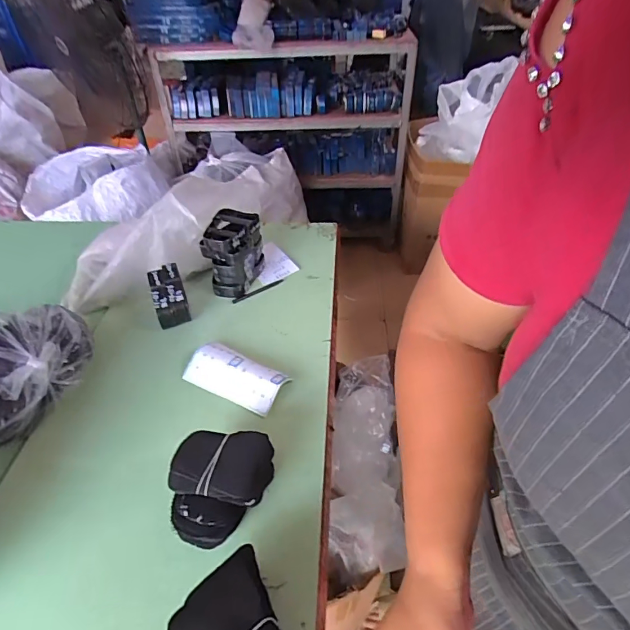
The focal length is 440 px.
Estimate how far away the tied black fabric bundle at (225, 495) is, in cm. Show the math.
Edges: (212, 431), (212, 549)
True size ≈ 17.5 cm
Apparent size = 549 - 431 = 118 px
Depth = focal length · true size / apparent size = 440 · 17.5 / 118 = 65.3 cm
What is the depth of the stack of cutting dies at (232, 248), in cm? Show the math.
Edges: (232, 209), (232, 298)
True size ≈ 21.2 cm
Apparent size = 298 - 209 = 89 px
Depth = focal length · true size / apparent size = 440 · 21.2 / 89 = 104.8 cm
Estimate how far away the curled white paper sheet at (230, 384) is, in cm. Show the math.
Edges: (191, 356), (276, 396)
True size ≈ 18.2 cm
Apparent size = √((276 - 191)² + (396 - 356)²) = 94 px
Depth = focal length · true size / apparent size = 440 · 18.2 / 94 = 85.2 cm
